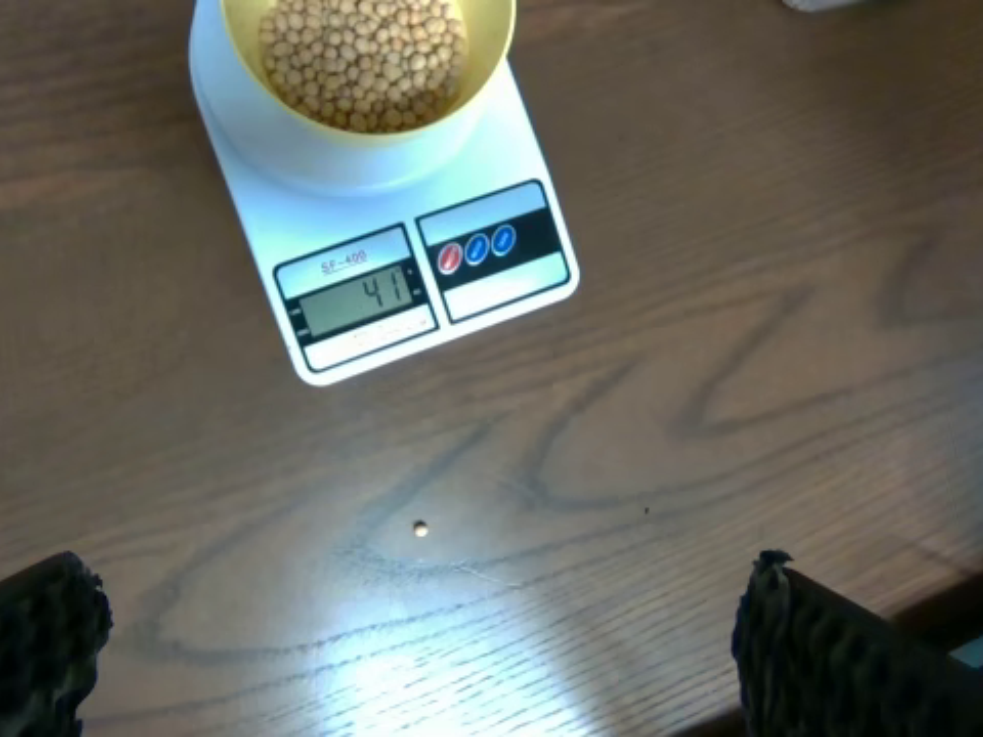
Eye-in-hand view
> Looking at the image, is the bowl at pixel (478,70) situated on the gripper's left or right?
Hmm, right.
> The bowl - up or down from the gripper's centerline in the wrist image?
I'd say up.
> Along the approach axis only, how far from the fingertips to the scale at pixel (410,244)? [millimeters]
Around 252 mm to go.
> How far do I need to slide sideways to line up with the scale? [millimeters]
I'd say 8 mm to the left.
> What's the distance to the bowl from the camera position? [millimeters]
Its depth is about 293 mm.
